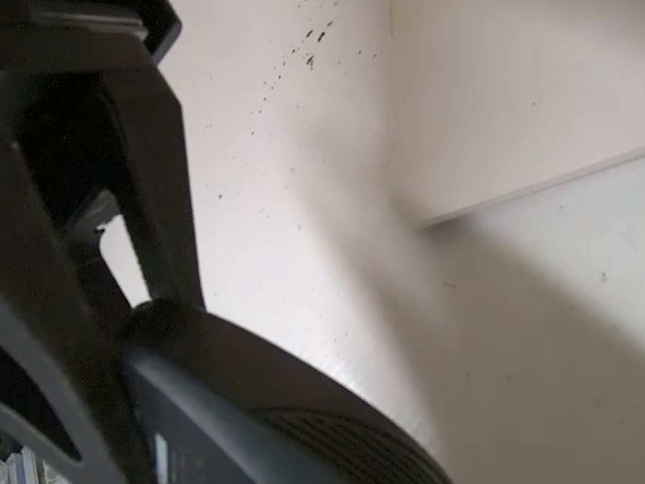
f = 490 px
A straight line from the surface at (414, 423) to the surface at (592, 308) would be 6.1 centimetres long.
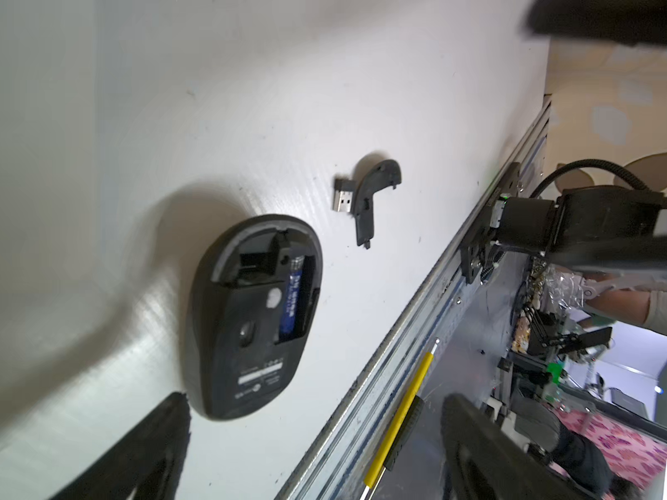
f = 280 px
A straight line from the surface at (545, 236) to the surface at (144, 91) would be 41.7 centimetres long.
